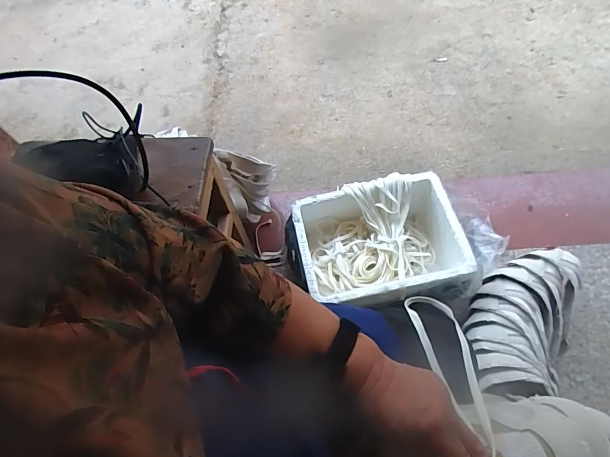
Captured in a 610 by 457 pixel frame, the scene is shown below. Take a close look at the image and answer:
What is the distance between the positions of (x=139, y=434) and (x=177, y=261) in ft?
0.440

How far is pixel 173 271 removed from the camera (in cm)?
30.2

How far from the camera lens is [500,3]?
1.609 m

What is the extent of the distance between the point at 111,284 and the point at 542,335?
30.47 inches

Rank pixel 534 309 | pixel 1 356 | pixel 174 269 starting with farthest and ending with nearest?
pixel 534 309, pixel 174 269, pixel 1 356

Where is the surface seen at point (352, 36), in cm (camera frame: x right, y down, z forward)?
(18.6, -76.0, 150.0)

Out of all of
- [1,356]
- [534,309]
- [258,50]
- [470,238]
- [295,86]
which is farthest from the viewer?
[258,50]

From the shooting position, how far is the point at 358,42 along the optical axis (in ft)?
4.813

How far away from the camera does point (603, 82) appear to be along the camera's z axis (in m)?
1.294

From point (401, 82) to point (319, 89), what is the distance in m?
0.287

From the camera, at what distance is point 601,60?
4.469 ft

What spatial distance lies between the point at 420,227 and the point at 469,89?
63.7cm

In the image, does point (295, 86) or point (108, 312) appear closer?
point (108, 312)

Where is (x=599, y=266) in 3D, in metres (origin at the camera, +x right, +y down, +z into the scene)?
(0.701, 0.090, 0.907)

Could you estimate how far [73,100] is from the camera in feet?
4.946

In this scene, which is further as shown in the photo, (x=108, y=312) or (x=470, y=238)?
(x=470, y=238)

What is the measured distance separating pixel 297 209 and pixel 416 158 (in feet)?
1.504

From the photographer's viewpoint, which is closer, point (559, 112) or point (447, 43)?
point (559, 112)

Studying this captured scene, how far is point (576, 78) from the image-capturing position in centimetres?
130.4

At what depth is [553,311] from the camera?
761mm

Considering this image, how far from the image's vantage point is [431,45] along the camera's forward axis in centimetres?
143.7

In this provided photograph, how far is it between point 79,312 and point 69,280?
19 mm

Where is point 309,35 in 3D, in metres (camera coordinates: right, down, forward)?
(0.019, -0.785, 1.539)
